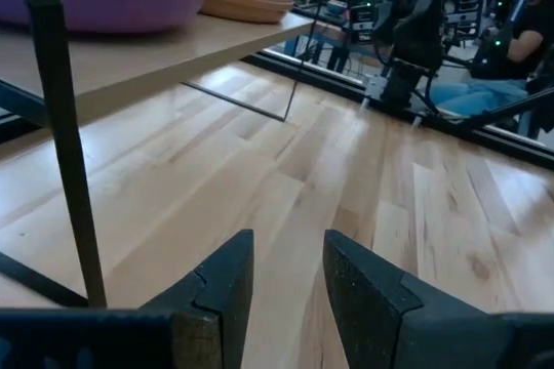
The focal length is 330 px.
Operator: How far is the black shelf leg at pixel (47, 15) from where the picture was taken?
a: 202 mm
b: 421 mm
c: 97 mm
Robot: c
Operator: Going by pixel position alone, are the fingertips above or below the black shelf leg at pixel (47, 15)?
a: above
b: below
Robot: b
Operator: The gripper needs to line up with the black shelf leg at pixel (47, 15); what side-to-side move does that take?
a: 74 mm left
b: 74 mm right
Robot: a
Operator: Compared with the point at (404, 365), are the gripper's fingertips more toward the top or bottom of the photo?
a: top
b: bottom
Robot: a
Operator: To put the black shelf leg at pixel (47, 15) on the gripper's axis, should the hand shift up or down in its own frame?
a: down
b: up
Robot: b
